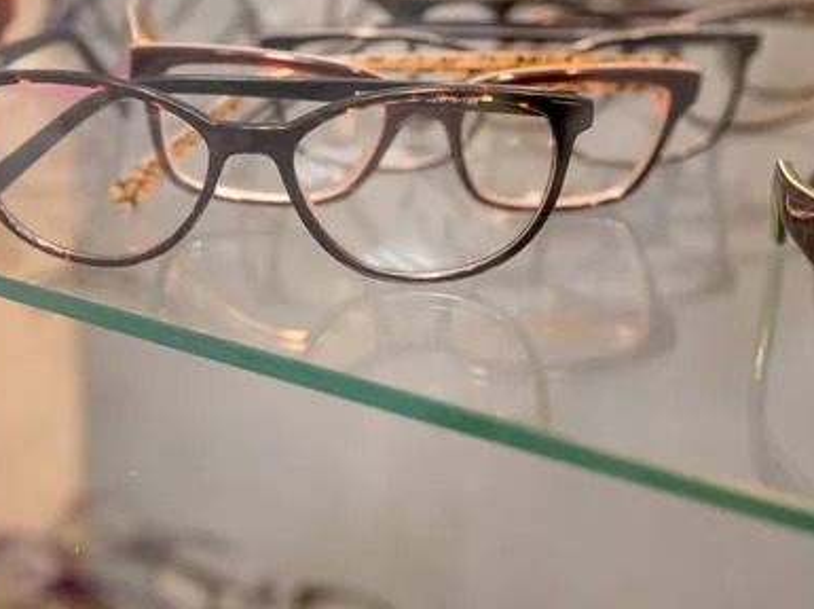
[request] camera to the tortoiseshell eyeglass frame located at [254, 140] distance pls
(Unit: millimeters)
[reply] About 347 millimeters
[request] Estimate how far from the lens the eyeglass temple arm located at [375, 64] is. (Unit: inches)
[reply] About 15.4 inches
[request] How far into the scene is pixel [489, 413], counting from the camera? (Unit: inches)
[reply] About 11.8 inches
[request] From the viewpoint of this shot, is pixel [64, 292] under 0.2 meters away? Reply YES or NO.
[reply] NO
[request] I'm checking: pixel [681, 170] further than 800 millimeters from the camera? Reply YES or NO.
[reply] NO
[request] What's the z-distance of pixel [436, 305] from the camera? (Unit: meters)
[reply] About 0.340 meters
